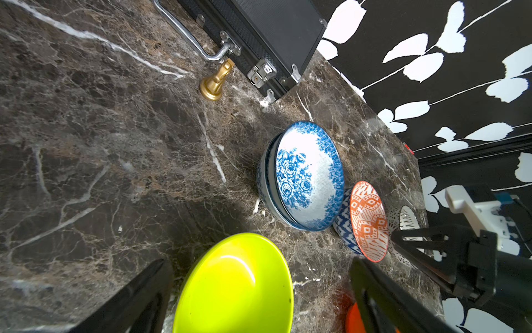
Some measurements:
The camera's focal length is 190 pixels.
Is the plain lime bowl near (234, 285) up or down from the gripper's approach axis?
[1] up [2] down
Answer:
[2]
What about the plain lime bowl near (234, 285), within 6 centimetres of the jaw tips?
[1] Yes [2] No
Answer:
[2]
